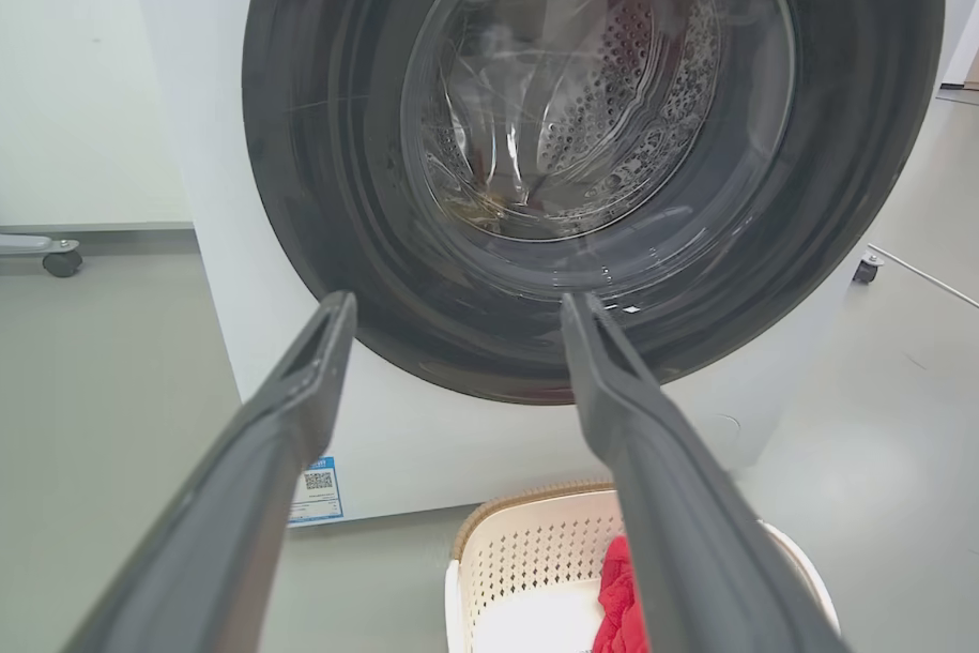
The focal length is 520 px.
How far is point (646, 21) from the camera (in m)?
0.387
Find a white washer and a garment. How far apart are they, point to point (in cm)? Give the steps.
White washer: at (585, 81), depth ≈ 41.8 cm
Garment: at (613, 590), depth ≈ 52.3 cm
Gap in the image plane ≈ 47.6 cm
Depth gap = 52.3 - 41.8 = 10.5 cm
Straight-line distance = √(gap in the image plane² + depth gap²) = √(47.6² + 10.5²) = 48.7 cm
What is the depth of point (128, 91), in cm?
101.2
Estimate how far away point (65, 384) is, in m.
0.815
